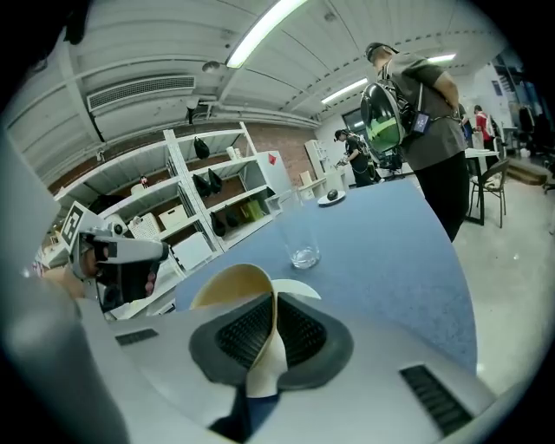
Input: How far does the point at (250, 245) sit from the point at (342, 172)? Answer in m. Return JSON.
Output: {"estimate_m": 4.66}
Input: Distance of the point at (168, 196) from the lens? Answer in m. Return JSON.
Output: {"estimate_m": 1.30}
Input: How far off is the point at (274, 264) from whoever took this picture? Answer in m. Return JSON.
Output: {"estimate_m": 0.28}
